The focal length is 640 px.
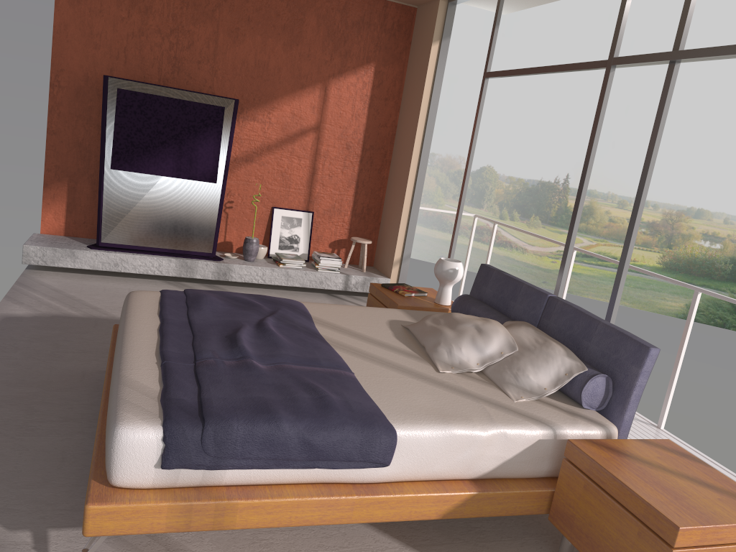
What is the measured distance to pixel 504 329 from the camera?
3.51 meters

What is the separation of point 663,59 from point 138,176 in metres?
4.50

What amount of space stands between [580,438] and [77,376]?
2.89m

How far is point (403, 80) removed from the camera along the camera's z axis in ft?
23.0

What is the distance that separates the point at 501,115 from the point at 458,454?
21.4 metres

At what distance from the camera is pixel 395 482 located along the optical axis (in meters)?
2.64

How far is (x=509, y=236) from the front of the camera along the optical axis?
23.1 metres

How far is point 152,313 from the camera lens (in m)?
3.44

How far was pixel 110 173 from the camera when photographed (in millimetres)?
5882

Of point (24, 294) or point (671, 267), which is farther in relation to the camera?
point (671, 267)

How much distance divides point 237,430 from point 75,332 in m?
2.77

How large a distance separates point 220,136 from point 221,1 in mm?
1339

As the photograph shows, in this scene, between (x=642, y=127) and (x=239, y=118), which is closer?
(x=239, y=118)

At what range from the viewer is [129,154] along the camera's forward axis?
5.90 meters

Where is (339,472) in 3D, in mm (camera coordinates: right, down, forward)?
(-112, 774, 2508)

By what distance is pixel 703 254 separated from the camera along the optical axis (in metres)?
21.0

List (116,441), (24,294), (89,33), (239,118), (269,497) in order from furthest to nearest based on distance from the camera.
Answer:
(239,118)
(89,33)
(24,294)
(269,497)
(116,441)

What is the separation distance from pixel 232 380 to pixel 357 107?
4845mm

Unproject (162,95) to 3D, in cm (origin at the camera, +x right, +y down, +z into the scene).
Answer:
(-190, -168, 591)

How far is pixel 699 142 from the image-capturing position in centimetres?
2059

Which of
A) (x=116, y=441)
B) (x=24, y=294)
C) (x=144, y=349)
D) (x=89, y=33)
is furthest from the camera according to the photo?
(x=89, y=33)

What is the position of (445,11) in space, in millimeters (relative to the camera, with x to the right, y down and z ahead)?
(772, -2641, 6372)

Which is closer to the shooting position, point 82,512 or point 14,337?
point 82,512
